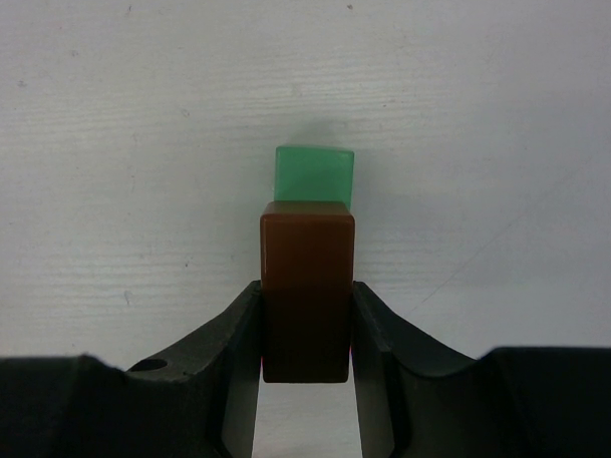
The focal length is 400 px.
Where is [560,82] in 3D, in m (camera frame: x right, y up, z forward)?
(0.111, 0.064, 0.169)

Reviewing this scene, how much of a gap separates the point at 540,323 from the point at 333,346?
0.12 metres

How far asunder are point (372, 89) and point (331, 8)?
0.04 m

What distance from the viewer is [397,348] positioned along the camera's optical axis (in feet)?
0.27

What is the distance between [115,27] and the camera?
161 millimetres

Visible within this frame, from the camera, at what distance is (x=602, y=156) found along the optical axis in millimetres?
176

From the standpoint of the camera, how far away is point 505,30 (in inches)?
6.44

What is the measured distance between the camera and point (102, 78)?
166mm

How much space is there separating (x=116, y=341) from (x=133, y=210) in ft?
0.22

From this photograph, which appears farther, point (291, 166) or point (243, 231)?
point (243, 231)

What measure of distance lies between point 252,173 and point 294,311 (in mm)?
72

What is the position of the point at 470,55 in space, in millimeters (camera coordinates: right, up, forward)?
(70, 74, 166)

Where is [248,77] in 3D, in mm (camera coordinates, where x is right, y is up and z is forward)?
(-24, 64, 167)

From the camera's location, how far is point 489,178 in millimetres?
178

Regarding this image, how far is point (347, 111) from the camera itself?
0.17 m

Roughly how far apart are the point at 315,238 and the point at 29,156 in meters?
0.14

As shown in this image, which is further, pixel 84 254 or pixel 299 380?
pixel 84 254

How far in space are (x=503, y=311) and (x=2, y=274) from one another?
0.791ft

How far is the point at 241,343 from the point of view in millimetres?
87

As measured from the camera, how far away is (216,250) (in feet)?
0.60

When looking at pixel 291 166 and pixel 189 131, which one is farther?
pixel 189 131
